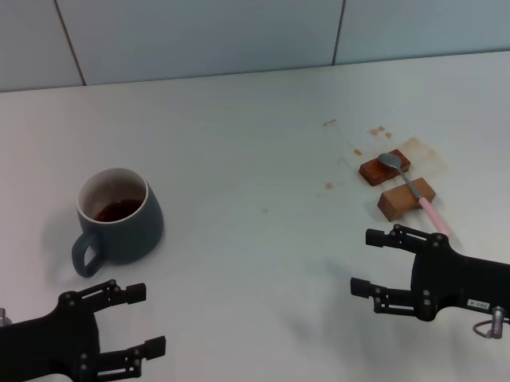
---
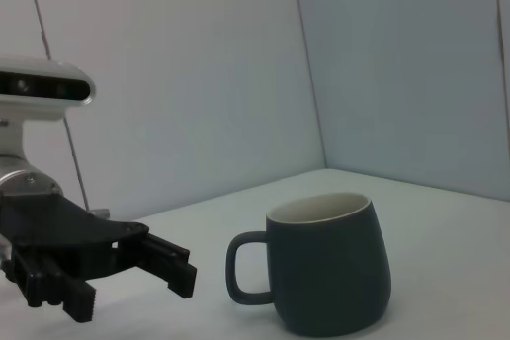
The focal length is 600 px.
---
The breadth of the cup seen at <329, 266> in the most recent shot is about 0.136 m.
